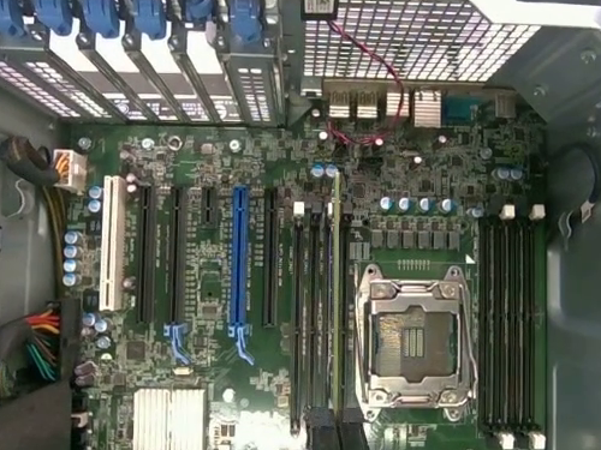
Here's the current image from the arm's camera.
How far is the socket located at (416, 345) from me, looking through this camera? -> The camera is separated from the socket located at (416, 345) by 30.6 centimeters.
What distance separates the surface at (286, 321) from the camera? -> Looking through the camera, the surface at (286, 321) is about 30.9 centimeters away.
The surface at (125, 207) — depth? -> Along the camera's viewing axis, the surface at (125, 207) is 31.5 centimeters out.
What is the depth value of the surface at (543, 124)? -> The surface at (543, 124) is at a depth of 32.5 centimeters.
what is distance of the surface at (118, 295) to the camera -> The distance from the camera to the surface at (118, 295) is 30.3 centimeters.
From the camera, how far is the surface at (251, 142)? -> Measured from the camera, the surface at (251, 142) is 32.2 centimeters away.
